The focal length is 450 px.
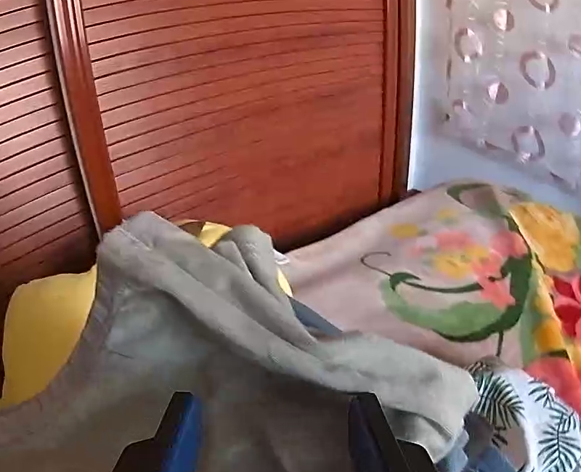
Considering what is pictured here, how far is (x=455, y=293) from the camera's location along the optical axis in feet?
2.335

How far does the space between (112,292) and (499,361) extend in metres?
0.497

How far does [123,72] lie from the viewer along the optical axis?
1.845ft

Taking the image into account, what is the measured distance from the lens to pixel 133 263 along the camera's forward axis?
127 mm

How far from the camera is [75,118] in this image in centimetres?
53.5

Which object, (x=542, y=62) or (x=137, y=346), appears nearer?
(x=137, y=346)

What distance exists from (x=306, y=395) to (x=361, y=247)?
28.65 inches

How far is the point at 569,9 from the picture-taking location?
4.141ft

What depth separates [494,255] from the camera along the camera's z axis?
80.9 cm

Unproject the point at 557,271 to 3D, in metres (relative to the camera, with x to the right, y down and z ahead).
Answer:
(0.545, 0.056, 0.798)

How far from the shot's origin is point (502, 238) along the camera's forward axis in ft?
2.805

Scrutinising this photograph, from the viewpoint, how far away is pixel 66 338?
15.72 inches

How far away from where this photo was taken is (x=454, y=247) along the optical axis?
82.2 cm

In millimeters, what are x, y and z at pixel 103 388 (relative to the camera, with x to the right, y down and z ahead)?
(-60, 48, 130)

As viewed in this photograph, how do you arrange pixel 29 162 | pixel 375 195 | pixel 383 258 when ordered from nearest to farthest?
pixel 29 162, pixel 383 258, pixel 375 195

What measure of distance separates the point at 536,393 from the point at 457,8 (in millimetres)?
1674

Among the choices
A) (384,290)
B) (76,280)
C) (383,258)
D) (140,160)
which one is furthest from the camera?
(383,258)

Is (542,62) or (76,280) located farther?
(542,62)

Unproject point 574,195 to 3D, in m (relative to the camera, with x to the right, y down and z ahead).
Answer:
(1.131, -0.195, 1.531)

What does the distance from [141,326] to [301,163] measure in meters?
0.753

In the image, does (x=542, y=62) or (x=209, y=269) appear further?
(x=542, y=62)

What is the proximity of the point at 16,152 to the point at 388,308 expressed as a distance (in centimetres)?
59.6

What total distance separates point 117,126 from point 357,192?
59.8 centimetres
